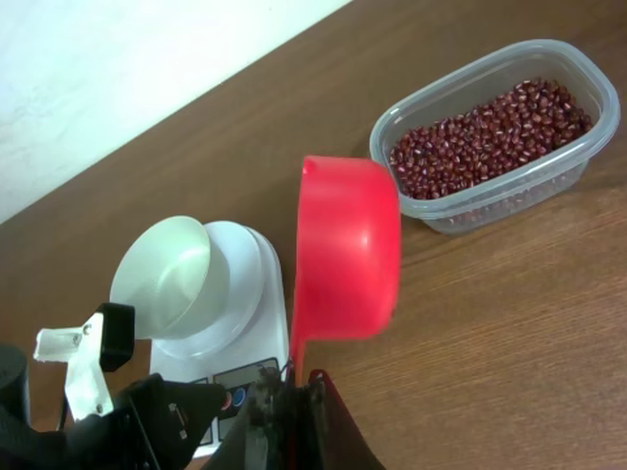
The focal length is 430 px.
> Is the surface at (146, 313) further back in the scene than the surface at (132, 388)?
Yes
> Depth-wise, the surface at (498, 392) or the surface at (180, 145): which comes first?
surface at (498, 392)
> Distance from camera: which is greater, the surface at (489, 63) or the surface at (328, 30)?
surface at (328, 30)
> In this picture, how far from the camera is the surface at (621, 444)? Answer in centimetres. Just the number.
25.2
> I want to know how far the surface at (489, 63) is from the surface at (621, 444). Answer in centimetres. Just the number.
27.4
